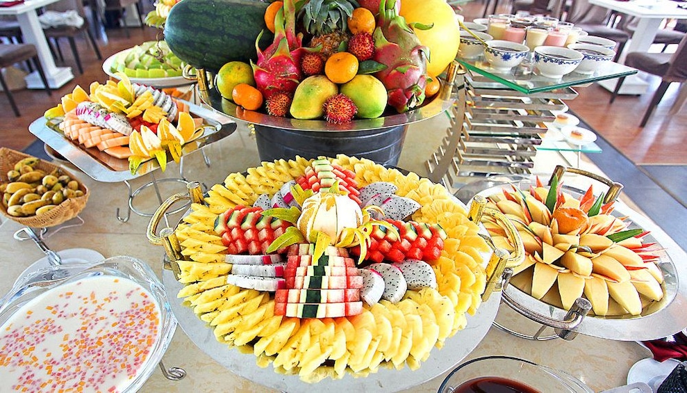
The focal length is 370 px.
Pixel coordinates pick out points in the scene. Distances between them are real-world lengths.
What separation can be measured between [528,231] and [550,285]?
14 cm

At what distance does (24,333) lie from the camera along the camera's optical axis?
2.41ft

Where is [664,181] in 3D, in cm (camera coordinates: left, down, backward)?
(-174, -8, -199)

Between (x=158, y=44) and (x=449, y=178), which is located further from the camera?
(x=158, y=44)

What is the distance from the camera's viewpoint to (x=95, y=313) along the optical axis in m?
0.77

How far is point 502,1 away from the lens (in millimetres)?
6809

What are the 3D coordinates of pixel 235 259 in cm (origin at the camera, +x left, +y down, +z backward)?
(20, 12, -68)

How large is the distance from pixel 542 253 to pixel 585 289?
109mm

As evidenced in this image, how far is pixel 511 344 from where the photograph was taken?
88 centimetres

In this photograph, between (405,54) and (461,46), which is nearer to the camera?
(405,54)

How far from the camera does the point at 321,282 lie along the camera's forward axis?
60 centimetres

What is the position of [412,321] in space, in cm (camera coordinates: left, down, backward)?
(-11, 20, -59)

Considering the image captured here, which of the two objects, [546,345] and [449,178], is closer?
[546,345]

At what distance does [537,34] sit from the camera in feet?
3.64

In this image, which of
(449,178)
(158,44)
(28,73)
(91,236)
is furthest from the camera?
(28,73)

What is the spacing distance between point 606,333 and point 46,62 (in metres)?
4.30

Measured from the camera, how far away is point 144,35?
498cm

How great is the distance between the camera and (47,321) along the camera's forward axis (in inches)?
29.7

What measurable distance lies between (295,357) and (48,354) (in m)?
0.51

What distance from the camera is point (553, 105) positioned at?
45.3 inches

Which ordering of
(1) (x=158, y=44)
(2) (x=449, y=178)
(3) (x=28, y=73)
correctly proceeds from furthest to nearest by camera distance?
(3) (x=28, y=73) → (1) (x=158, y=44) → (2) (x=449, y=178)

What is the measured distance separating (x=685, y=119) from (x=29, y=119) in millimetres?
5067

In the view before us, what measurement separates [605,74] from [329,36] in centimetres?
75
